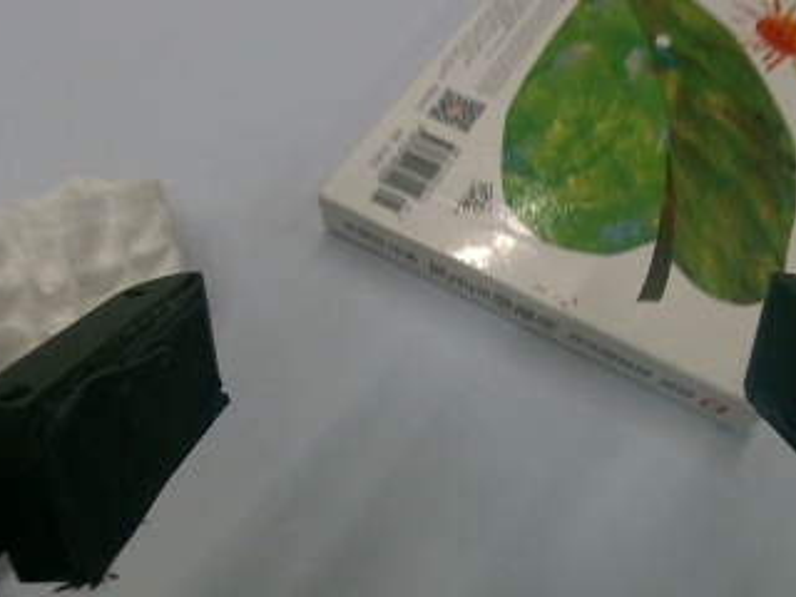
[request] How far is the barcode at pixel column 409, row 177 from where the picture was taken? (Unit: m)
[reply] 0.154 m.
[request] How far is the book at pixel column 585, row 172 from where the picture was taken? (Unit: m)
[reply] 0.159 m.
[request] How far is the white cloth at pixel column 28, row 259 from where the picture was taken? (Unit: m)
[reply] 0.140 m.
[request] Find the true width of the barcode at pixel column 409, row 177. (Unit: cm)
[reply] 1.3 cm.
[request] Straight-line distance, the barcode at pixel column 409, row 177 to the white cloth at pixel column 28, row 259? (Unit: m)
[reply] 0.103 m.
